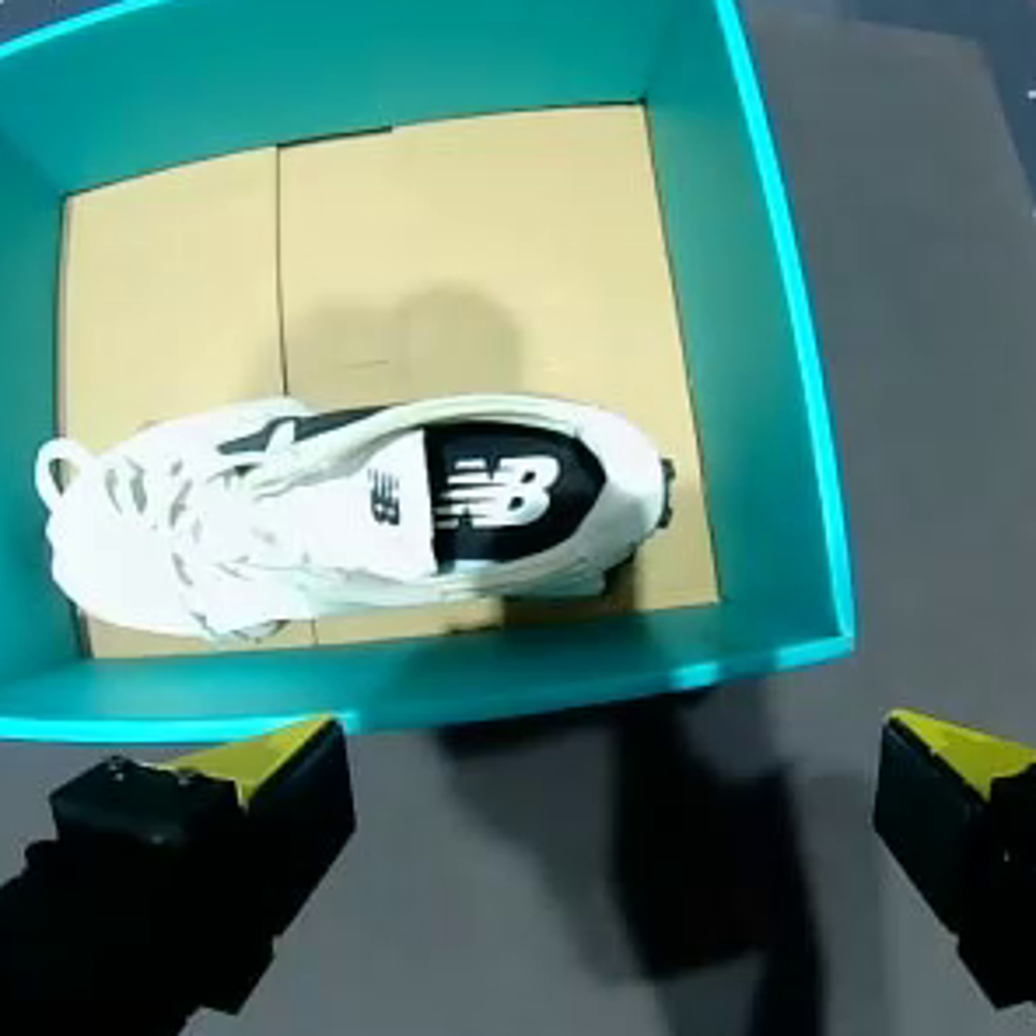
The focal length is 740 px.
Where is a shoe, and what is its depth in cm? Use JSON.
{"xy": [253, 516], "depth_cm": 26.5}
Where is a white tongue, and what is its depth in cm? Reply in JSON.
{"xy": [369, 516], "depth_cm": 26.2}
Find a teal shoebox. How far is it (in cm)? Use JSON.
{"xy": [337, 43], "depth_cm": 29.1}
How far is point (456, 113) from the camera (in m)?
0.37
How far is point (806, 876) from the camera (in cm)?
38.1
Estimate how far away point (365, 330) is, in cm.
36.3
